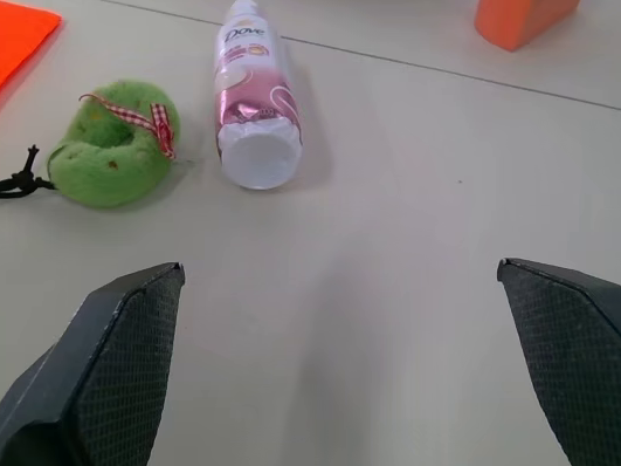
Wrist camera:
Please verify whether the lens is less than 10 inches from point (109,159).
yep

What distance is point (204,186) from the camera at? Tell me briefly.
Close to 8.7 inches.

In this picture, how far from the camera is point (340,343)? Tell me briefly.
Depth: 6.4 inches.

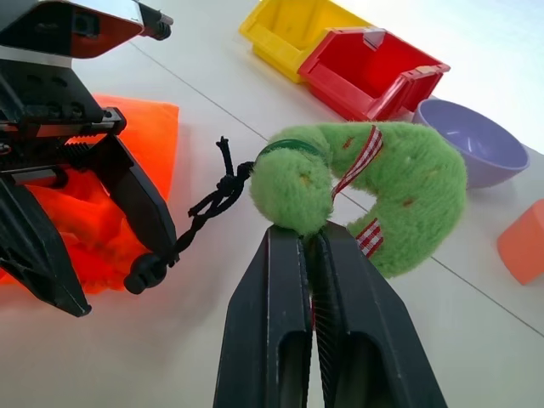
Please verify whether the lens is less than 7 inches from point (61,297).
yep

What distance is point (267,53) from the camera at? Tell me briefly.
Close to 19.4 inches.

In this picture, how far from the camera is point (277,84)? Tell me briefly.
Depth: 18.4 inches.

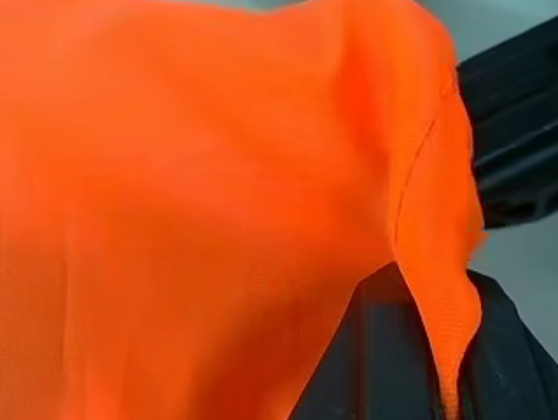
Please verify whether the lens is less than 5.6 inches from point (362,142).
yep

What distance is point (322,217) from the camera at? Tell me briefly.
Close to 4.2 inches.

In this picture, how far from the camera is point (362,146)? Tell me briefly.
Depth: 4.4 inches.

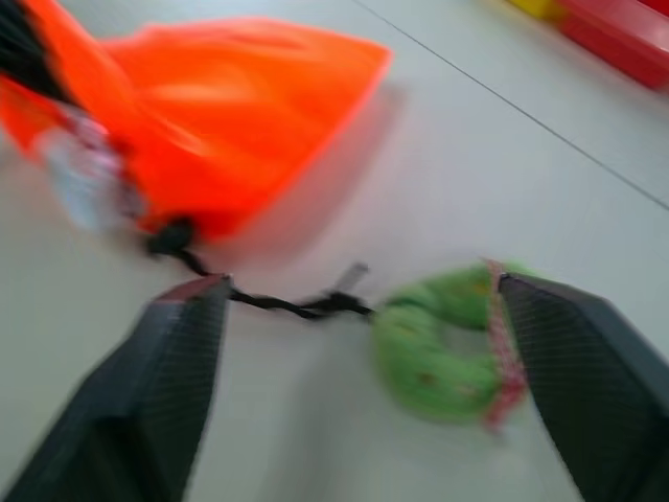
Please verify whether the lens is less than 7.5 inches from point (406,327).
yep

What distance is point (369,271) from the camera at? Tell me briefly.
Close to 6.8 inches.

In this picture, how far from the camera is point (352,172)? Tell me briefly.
Depth: 8.1 inches.

